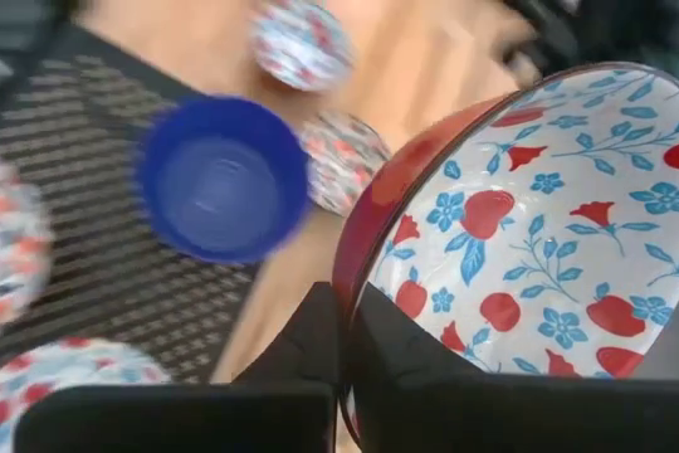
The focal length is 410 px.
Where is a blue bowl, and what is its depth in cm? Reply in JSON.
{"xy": [221, 167], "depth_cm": 31.7}
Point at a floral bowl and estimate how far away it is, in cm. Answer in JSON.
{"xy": [532, 256], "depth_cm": 15.8}
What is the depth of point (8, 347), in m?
0.25
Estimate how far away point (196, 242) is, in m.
0.29
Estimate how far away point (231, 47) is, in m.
0.50
